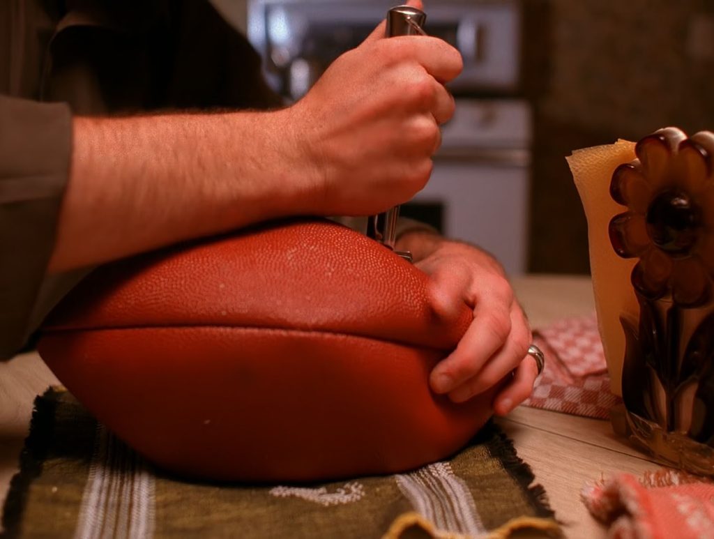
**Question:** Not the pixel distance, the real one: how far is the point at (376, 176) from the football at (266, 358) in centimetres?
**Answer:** 14.0 cm

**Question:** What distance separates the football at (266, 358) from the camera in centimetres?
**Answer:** 67.7 cm

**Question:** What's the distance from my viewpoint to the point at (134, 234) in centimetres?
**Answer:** 69.6 cm

